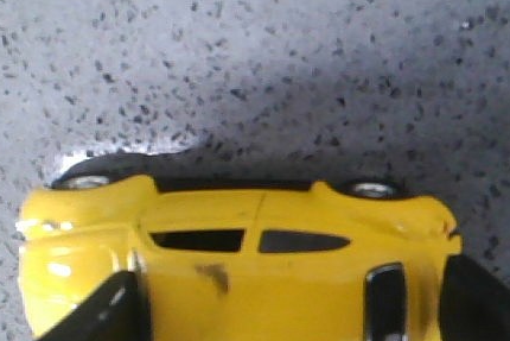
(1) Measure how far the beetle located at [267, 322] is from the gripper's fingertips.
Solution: 1.0cm
